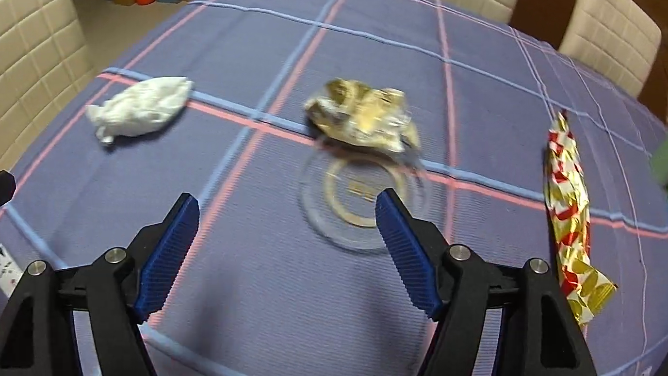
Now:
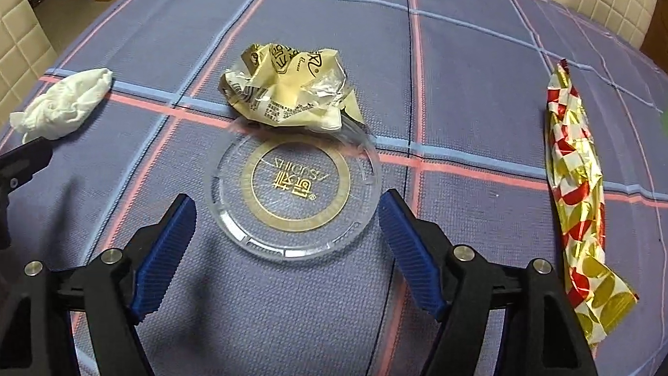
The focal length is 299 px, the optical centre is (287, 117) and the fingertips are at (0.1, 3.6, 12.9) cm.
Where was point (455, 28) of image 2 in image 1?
[479, 77]
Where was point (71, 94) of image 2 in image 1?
[155, 97]
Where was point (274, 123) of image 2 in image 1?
[355, 143]
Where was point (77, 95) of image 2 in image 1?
[160, 99]
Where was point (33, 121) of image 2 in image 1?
[115, 116]
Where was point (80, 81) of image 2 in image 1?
[163, 86]
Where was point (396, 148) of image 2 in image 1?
[435, 170]
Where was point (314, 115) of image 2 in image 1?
[384, 139]
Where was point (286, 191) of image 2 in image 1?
[359, 196]
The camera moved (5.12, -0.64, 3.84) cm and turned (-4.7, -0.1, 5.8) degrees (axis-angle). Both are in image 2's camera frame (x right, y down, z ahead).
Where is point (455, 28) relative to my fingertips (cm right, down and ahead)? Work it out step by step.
Match in image 1: (479, 77)
Lens distortion: too large to triangulate
Estimated depth ≈ 24.1 cm
Right of the camera ≈ 15.9 cm
Down from the camera ≈ -8.4 cm
From the fingertips = (right, down, depth) - fingertips = (15.9, -8.4, 24.1) - (0.1, 3.6, 12.9) = (15.8, -12.0, 11.2) cm
Is that point where the fingertips would close? no
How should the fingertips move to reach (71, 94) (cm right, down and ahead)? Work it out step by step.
Match in image 1: (155, 97)
Lens distortion: too large to triangulate
Estimated depth ≈ 16.9 cm
Right of the camera ≈ -15.1 cm
Down from the camera ≈ -1.6 cm
From the fingertips = (right, down, depth) - fingertips = (-15.1, -1.6, 16.9) - (0.1, 3.6, 12.9) = (-15.2, -5.2, 4.0) cm
Is that point where the fingertips would close? no
